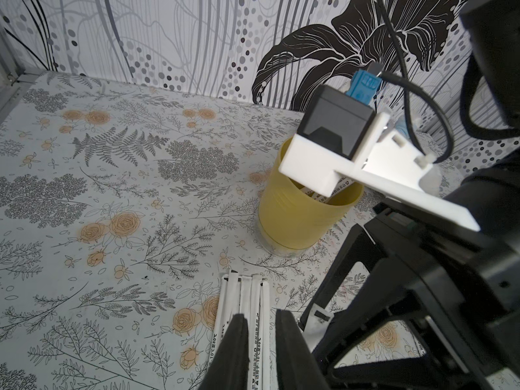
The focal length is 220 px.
For the fingers to line up with the mustard-yellow cylindrical cup, the hand should shift 4 cm right.
The approach depth from the fingertips to the mustard-yellow cylindrical cup is about 17 cm.
